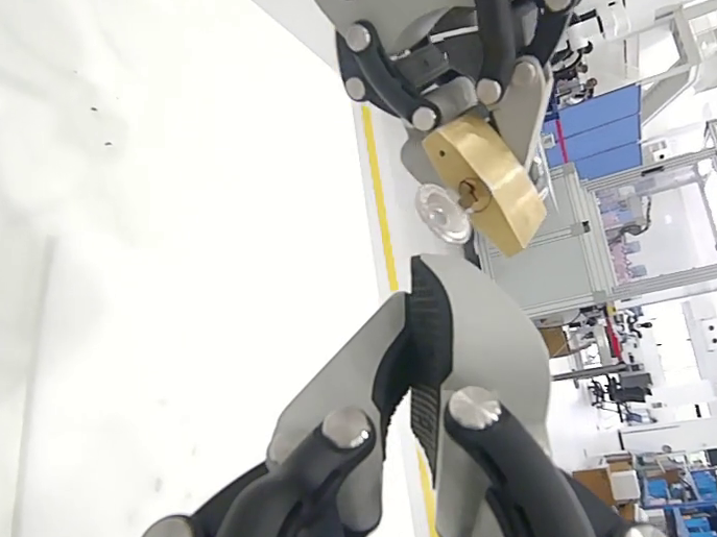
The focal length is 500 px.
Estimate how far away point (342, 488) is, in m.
0.084
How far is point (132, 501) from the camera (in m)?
0.282
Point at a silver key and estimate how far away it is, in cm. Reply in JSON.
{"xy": [439, 213], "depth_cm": 16.0}
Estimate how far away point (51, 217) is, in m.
0.279
